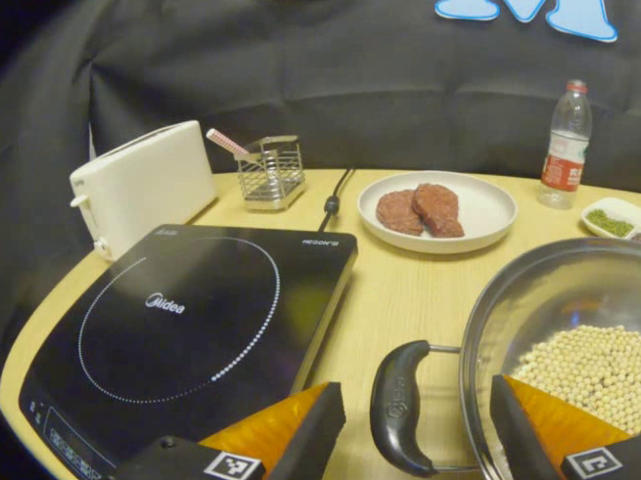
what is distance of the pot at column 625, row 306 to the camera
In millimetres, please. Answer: 172
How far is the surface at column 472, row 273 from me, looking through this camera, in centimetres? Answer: 29.7
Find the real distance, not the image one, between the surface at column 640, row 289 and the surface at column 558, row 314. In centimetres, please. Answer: 9.5
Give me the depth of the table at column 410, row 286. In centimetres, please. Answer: 29.7
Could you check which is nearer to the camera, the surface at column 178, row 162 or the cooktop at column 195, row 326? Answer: cooktop at column 195, row 326
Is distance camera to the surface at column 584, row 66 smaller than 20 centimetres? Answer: Nope
